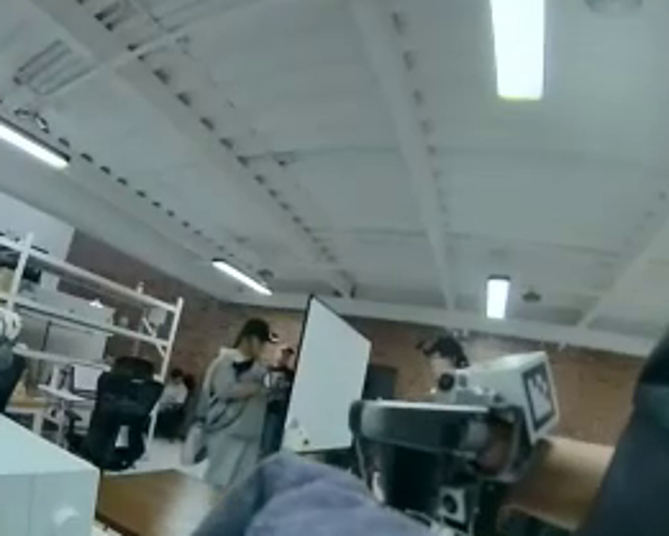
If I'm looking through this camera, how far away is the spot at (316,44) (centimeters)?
I'd estimate 206.8 cm.

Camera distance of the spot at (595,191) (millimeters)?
It's about 2570 mm away.

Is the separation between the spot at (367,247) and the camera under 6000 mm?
yes

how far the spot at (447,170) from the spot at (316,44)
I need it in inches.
Straight line: 50.8 in.

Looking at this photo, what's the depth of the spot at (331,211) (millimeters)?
The spot at (331,211) sits about 3817 mm away.

